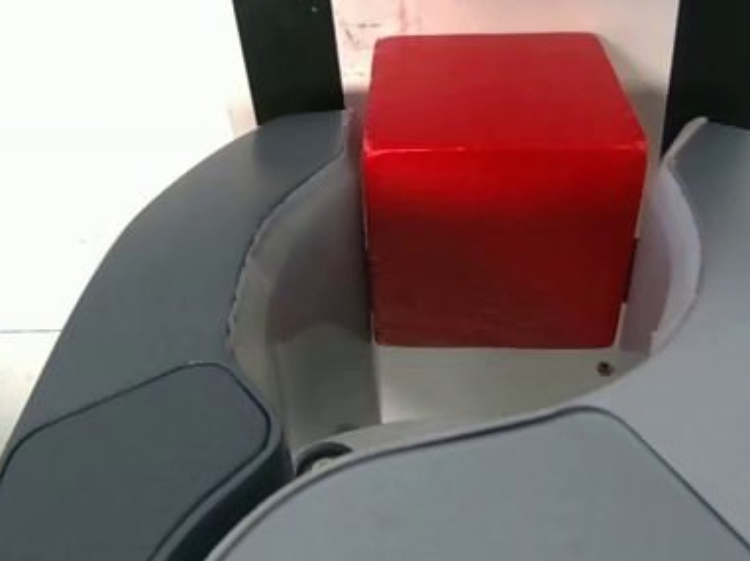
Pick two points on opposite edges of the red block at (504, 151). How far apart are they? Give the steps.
True size ≈ 5.4 cm
Endpoints: (504, 36), (504, 346)
Size in pixels = 346 − 36 = 310 px
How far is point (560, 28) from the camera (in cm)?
13.8
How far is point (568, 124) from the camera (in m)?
0.11
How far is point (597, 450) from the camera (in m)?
0.06
